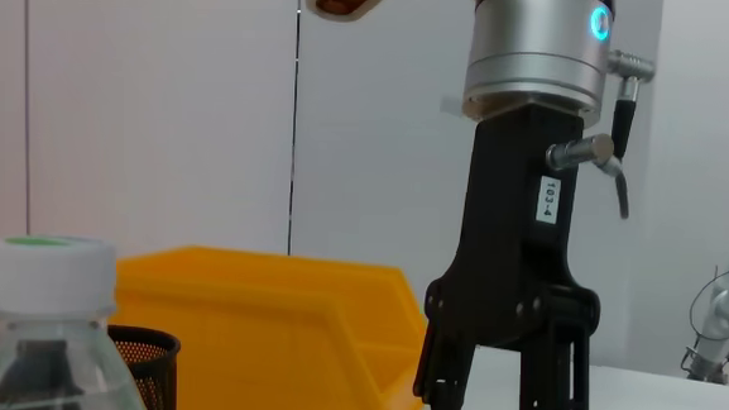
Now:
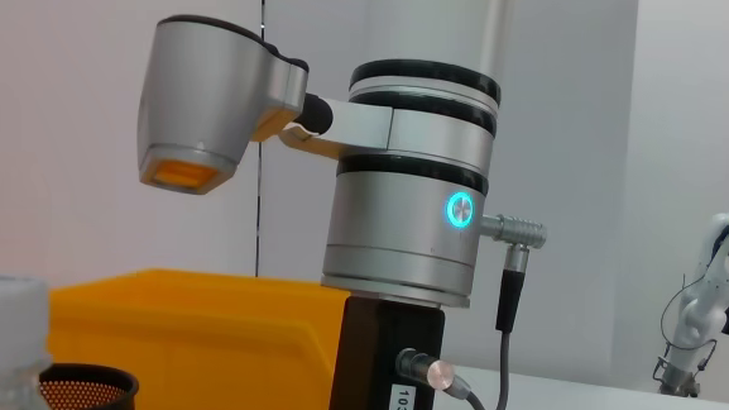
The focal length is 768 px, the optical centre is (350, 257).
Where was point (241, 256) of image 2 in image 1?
[274, 235]
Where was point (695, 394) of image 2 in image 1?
[723, 383]
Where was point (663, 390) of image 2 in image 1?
[692, 378]
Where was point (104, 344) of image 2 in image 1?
[148, 311]
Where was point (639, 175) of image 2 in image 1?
[674, 164]
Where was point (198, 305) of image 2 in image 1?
[234, 279]
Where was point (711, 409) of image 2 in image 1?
[725, 393]
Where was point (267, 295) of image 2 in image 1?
[297, 271]
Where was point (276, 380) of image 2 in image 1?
[304, 347]
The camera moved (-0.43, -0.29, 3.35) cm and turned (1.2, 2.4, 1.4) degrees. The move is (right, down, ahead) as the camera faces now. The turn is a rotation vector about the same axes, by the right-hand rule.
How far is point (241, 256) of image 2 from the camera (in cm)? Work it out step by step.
Match in image 1: (274, 235)
Lens distortion: small
With the camera's turn undone = (274, 235) rotated by (-1.2, -2.4, -1.4) degrees = (241, 253)
Parallax in y = 253 - 256 = -3 px, too small to triangulate
Depth ≈ 87.8 cm
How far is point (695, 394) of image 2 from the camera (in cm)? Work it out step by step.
Match in image 1: (723, 383)
Lens distortion: small
With the camera's turn undone = (723, 383) rotated by (-1.2, -2.4, -1.4) degrees = (688, 388)
Parallax in x = 688 - 695 = -7 px, too small to triangulate
Depth ≈ 192.8 cm
